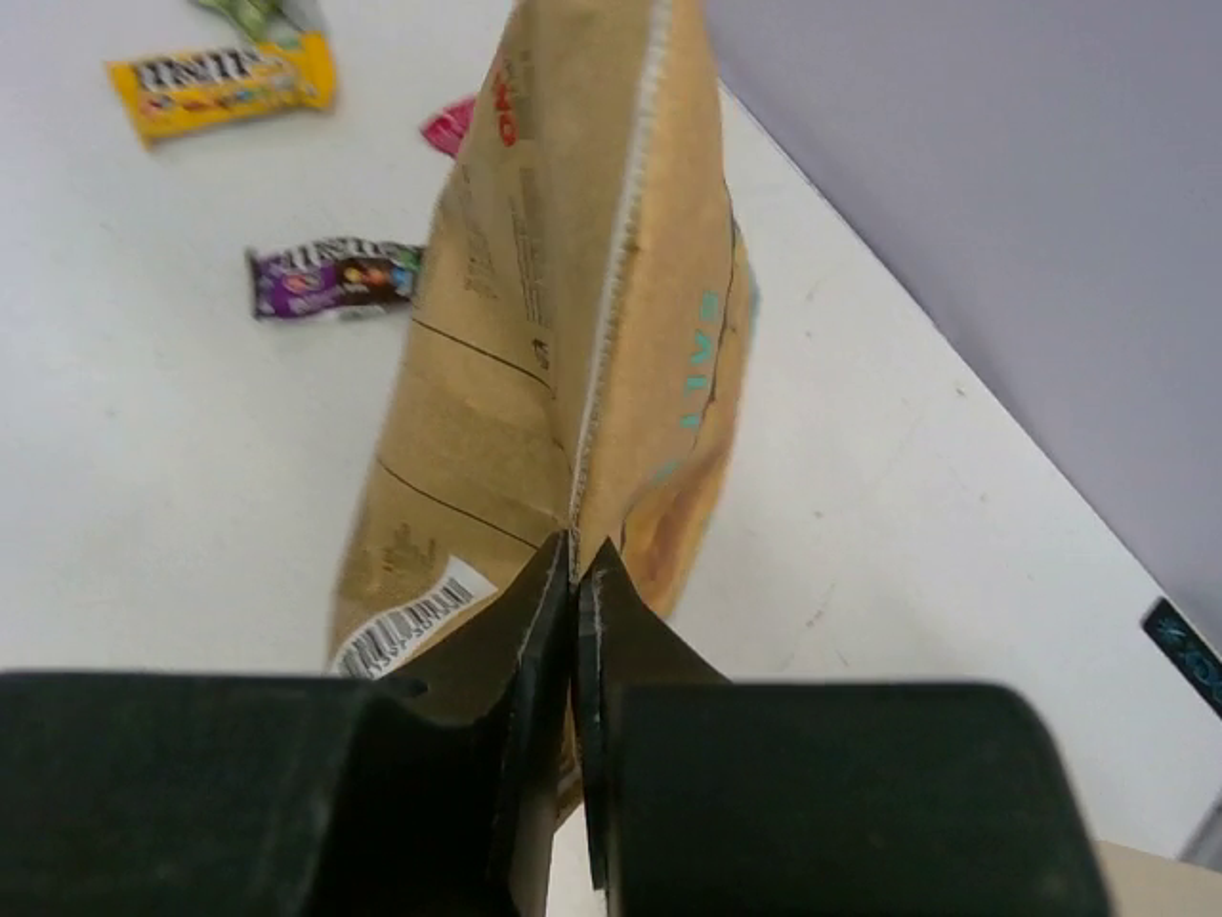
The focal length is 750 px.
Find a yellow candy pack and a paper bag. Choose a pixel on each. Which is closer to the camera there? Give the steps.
Yellow candy pack: pixel (193, 90), depth ≈ 48.5 cm
Paper bag: pixel (583, 172), depth ≈ 12.2 cm
Depths: 12.2 < 48.5
Closer: paper bag
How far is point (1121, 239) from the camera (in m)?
0.429
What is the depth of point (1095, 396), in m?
0.503
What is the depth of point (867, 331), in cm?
55.6
